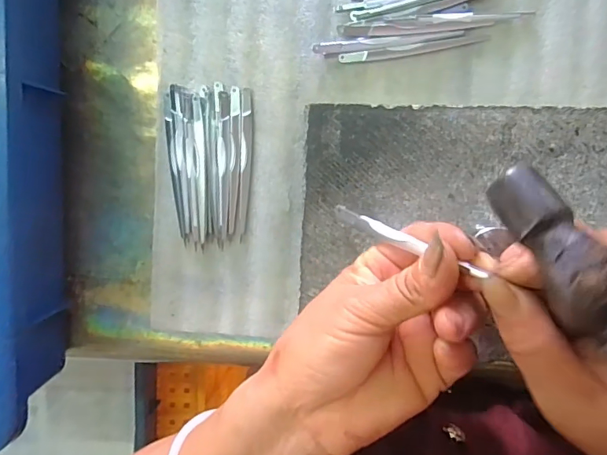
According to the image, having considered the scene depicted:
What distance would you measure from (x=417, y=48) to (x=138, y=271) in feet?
0.838

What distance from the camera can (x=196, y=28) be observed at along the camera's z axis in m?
0.318

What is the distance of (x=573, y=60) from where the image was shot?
0.285m

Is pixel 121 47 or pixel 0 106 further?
pixel 121 47

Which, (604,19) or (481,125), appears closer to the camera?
(481,125)

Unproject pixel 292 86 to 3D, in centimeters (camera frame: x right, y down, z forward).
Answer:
(-0.7, -10.0, 31.2)

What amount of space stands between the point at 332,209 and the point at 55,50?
0.221 meters

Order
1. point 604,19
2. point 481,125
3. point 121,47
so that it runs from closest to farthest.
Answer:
point 481,125
point 604,19
point 121,47

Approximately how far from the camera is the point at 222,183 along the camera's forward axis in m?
0.324

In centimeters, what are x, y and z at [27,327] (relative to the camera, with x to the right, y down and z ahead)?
(-16.2, 5.8, 29.2)

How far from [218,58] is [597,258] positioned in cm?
28.0

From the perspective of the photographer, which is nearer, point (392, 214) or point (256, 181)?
point (392, 214)

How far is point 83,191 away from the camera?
346 mm

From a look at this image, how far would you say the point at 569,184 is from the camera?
24.4 centimetres

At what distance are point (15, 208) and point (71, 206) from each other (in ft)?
0.226

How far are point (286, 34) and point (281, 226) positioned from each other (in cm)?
13.5

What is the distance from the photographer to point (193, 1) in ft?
1.034

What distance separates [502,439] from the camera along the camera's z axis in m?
0.249

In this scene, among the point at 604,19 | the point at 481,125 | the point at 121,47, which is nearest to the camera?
the point at 481,125

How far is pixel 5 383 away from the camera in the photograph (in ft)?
0.922

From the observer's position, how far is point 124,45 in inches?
12.92

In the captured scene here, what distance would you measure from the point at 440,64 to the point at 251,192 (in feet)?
0.527

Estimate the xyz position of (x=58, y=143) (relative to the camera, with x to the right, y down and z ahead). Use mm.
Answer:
(-170, -60, 331)
